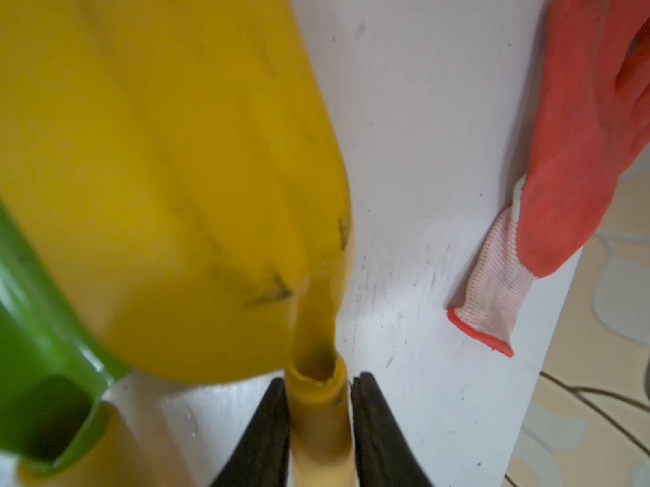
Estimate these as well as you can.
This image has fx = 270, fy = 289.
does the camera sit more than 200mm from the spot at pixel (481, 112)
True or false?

False.

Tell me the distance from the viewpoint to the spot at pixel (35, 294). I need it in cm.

Around 6.4cm.

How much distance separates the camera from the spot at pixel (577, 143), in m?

Around 0.145m.

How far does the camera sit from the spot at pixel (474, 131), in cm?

Around 13.1cm.

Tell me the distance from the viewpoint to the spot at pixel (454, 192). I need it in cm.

Around 13.6cm.

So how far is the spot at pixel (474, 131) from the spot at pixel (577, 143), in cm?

Around 6.2cm.

